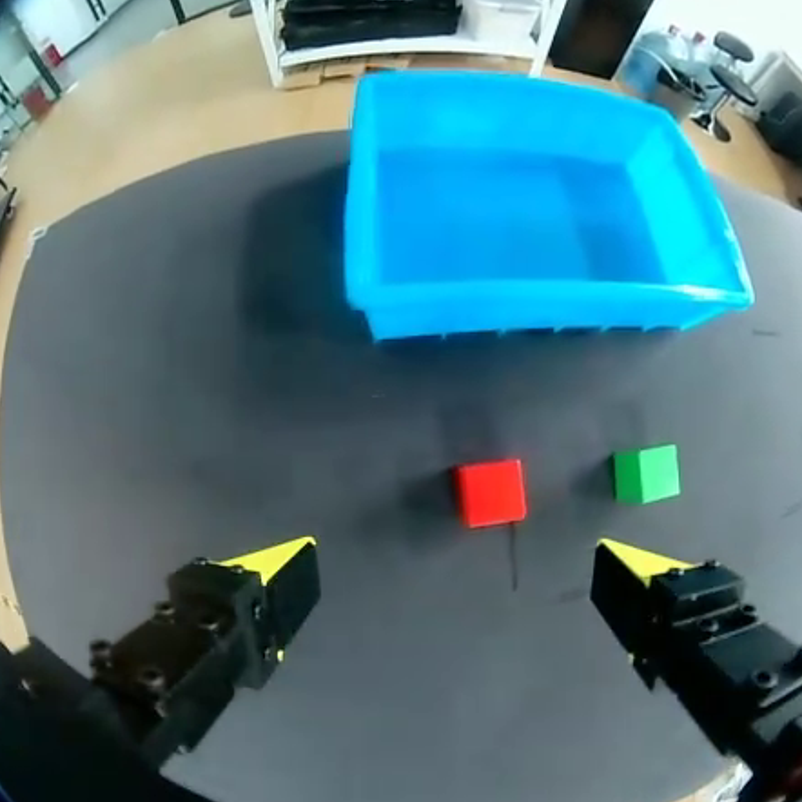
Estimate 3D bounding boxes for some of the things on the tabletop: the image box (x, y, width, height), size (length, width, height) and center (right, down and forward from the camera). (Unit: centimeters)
green cube: [613, 445, 67, 59], [3.2, 3.1, 3.0], [14.0, 4.3, 18.6] cm
blue plastic bin: [345, 71, 408, 268], [22.9, 17.2, 7.3], [8.7, -12.6, 19.5] cm

